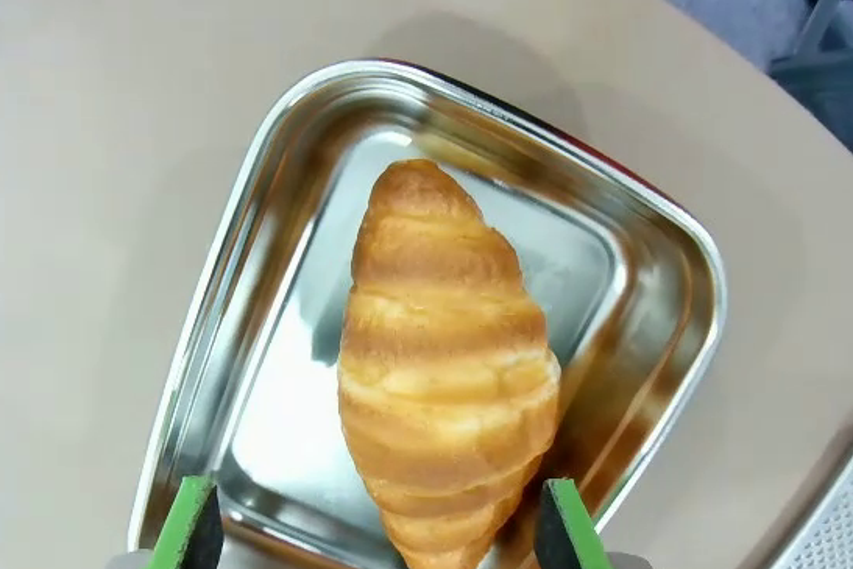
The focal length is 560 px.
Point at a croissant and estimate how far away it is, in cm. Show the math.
Position in the image: (445, 367)
Edges: (338, 399), (546, 336)
Apparent size = sqrt((546 - 338)^2 + (399 - 336)^2) = 217 px
True size ≈ 6.1 cm
Depth = focal length * true size / apparent size = 560 * 6.1 / 217 = 15.7 cm
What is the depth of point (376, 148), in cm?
17.1
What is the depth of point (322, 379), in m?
0.20
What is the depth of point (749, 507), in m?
0.21
